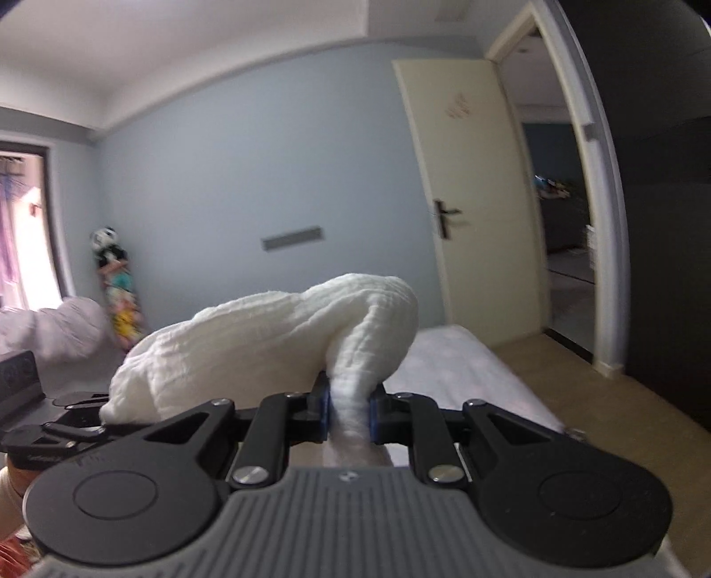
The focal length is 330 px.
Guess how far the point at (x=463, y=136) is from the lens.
6.5 feet

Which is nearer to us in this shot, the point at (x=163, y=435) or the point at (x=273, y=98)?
the point at (x=163, y=435)

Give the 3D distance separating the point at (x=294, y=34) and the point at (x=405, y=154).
4.2 feet

